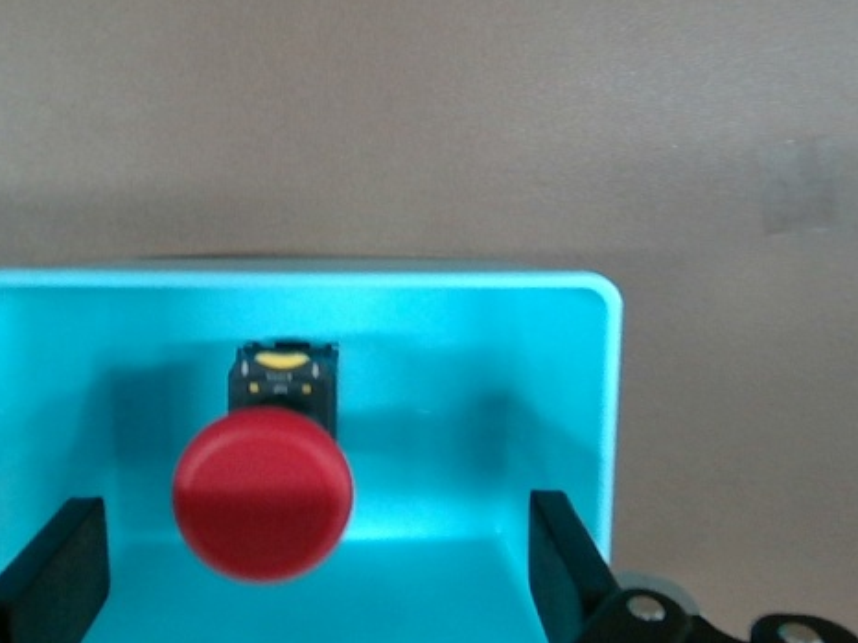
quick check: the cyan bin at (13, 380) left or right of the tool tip Left.
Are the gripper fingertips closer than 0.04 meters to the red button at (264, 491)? Yes.
